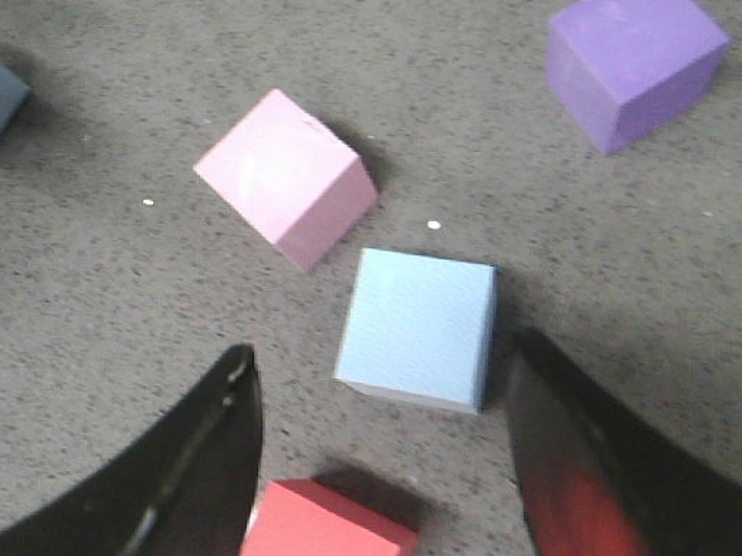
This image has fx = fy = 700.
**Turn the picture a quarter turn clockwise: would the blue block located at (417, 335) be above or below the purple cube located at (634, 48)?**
above

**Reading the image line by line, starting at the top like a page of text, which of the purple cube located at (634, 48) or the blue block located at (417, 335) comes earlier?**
the purple cube

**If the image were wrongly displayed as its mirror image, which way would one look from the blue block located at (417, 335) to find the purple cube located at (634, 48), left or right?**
left

